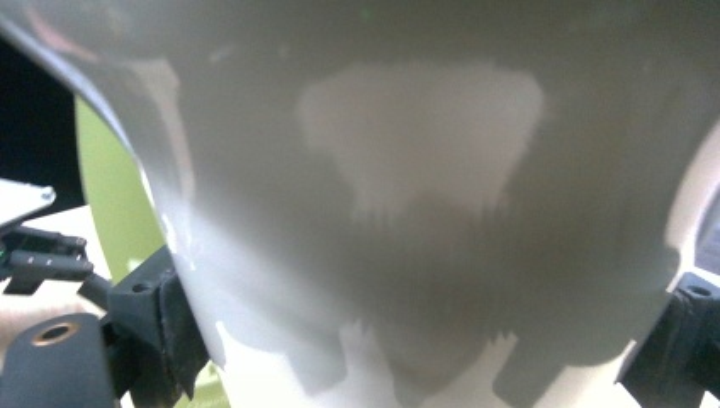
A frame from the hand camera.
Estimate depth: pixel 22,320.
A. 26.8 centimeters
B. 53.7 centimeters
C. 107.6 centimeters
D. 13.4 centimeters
A
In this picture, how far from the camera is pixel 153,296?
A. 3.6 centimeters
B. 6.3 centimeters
B
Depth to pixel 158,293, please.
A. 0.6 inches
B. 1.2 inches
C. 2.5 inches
C
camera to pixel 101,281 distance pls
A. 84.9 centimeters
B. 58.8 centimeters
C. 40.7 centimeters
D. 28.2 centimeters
D
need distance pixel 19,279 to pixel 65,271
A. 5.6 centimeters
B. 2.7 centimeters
B
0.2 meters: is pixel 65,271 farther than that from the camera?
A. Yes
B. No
A
